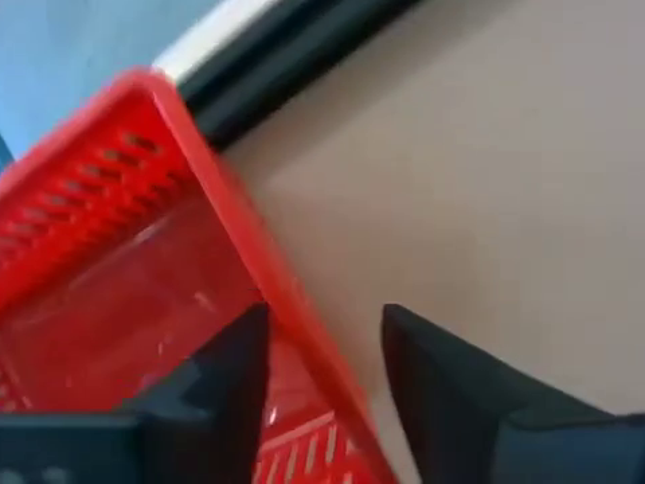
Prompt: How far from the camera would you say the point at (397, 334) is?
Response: 9.3 centimetres

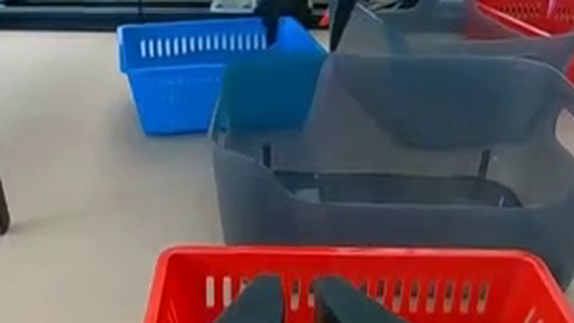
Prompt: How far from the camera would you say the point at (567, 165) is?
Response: 38.2 centimetres

